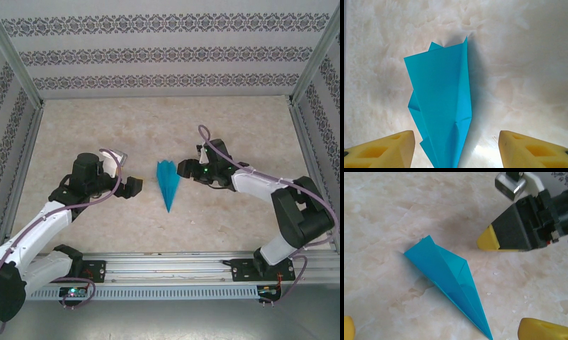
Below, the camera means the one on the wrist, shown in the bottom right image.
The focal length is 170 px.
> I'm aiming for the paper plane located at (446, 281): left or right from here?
right
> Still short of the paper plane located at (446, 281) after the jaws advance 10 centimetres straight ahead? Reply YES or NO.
YES
